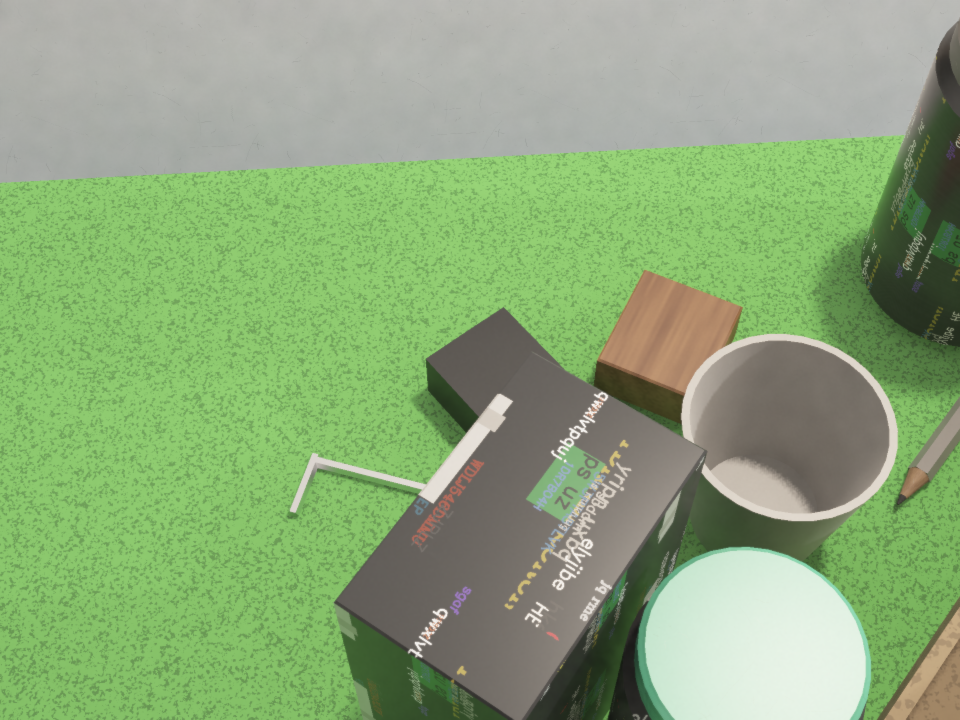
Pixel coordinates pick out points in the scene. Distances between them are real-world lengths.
straight-line distance pixel [821, 362] to pixel [839, 705]	17.6 centimeters
more distant of pixel [605, 666] / the block seen at [663, 343]	the block seen at [663, 343]
the cup seen at [785, 443] camera distance	57.4 centimeters
measured depth of the hex key seen at [348, 471]	58.1 centimeters
the block seen at [663, 343] / the cup seen at [785, 443] distance	6.7 centimeters
